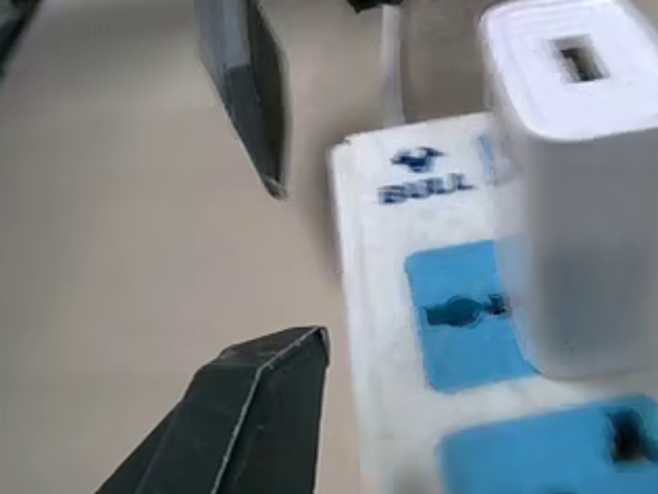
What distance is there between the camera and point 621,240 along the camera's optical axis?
4.05 inches

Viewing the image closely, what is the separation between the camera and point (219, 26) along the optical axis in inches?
7.78

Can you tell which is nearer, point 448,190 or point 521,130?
point 521,130

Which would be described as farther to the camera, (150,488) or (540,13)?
(540,13)

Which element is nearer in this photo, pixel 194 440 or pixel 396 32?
pixel 194 440

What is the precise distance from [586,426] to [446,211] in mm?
58

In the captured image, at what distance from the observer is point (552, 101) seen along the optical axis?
4.08 inches

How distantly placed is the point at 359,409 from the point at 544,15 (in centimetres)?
6.6

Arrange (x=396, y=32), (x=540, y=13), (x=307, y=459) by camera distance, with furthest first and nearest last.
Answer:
(x=396, y=32)
(x=540, y=13)
(x=307, y=459)

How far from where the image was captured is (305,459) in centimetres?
9.2

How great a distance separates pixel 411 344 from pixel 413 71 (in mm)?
152

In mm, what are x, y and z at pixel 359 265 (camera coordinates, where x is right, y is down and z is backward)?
(6, 3, -147)

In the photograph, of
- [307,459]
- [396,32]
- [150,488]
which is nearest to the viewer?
[150,488]

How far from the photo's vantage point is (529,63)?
112 millimetres

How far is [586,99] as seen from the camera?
0.335 ft

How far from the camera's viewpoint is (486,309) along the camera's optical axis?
5.09 inches

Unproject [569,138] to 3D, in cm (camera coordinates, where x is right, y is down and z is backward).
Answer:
(2.9, -1.3, -9.7)

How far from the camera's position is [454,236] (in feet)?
0.48

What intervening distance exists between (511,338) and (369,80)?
0.511 ft

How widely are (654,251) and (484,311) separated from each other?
33 millimetres

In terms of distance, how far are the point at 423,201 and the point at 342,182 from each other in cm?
2.0

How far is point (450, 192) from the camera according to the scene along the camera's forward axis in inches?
6.27

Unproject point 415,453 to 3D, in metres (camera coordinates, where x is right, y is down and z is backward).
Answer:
(0.012, 0.029, -0.113)
